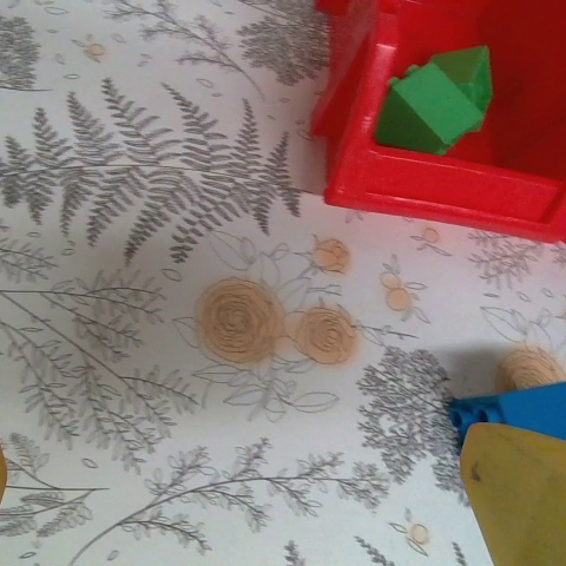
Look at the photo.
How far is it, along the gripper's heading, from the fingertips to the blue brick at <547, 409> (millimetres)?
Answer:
Approx. 74 millimetres
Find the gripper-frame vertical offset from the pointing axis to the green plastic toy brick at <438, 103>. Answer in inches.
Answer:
Up: 2.1 inches
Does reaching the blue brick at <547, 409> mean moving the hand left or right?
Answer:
Right
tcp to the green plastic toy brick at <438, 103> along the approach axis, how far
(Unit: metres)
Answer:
Approx. 0.168 metres
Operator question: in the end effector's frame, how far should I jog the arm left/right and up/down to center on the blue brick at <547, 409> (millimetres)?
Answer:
Right: 129 millimetres; down: 54 millimetres
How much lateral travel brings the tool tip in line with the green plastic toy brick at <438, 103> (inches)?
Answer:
Right: 4.0 inches
